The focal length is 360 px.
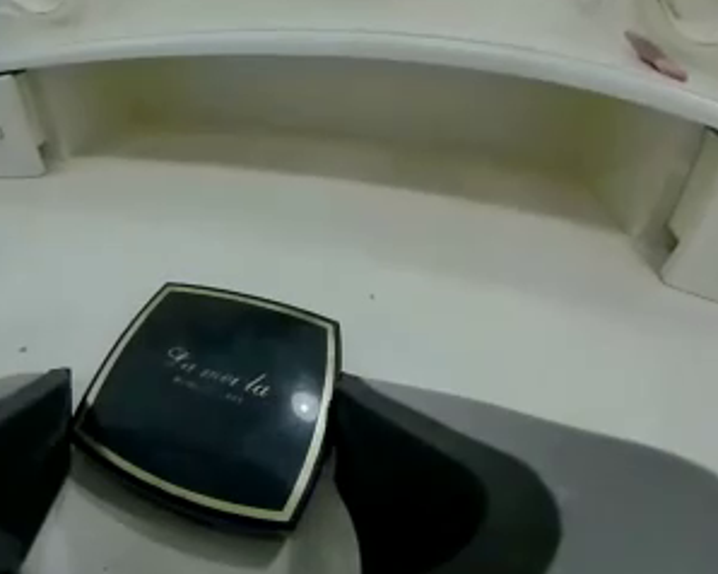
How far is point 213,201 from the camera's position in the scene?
18.8 cm

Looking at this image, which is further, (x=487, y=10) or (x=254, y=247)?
(x=487, y=10)

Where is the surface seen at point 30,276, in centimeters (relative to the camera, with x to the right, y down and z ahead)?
(-14.7, 0.2, 12.2)

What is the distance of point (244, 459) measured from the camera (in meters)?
0.084

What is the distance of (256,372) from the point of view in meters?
0.100

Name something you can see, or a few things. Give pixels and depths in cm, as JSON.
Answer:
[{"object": "white dressing table", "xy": [514, 249], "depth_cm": 19.8}]

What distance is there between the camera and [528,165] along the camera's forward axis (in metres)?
0.267

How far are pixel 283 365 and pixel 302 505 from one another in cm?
3.7

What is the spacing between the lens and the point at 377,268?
0.172 m

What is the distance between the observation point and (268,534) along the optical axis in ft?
0.280

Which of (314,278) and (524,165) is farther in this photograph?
(524,165)

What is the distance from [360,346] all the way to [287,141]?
0.174 m

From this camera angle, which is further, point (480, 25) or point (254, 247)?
point (480, 25)

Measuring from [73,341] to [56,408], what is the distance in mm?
61

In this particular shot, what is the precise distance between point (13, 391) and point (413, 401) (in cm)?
8.6

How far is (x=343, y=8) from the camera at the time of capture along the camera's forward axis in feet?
0.700

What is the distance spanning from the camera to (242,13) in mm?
212

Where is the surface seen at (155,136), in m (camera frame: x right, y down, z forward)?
(-0.152, -0.117, 0.235)
